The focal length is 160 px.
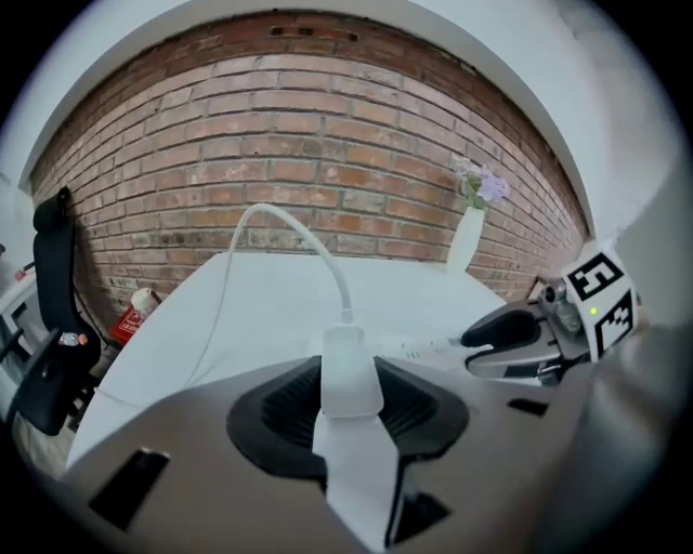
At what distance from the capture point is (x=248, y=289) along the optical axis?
282 mm

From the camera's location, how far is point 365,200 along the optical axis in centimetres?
40.7

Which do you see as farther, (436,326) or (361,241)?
(361,241)

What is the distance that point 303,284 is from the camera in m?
0.33

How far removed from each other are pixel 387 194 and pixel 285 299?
36.5cm

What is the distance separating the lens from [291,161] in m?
0.33

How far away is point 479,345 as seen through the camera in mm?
172

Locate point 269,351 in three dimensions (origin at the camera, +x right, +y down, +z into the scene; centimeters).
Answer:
(-9.7, 9.3, 18.3)

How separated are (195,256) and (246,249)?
0.596 ft

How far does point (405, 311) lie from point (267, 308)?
0.24m

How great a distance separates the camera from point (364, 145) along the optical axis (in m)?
0.34

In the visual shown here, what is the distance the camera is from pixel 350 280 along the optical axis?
1.181 ft

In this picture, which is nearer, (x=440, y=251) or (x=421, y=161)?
(x=421, y=161)

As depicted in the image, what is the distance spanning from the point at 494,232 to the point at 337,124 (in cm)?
68.8

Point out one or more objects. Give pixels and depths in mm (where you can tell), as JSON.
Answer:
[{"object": "strip", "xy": [422, 350]}, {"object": "small white charger", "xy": [349, 369], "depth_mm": 96}]

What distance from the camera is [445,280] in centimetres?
42.4

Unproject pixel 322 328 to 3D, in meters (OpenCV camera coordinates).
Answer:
(-0.036, 0.075, 0.231)

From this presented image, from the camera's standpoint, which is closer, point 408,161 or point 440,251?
point 408,161
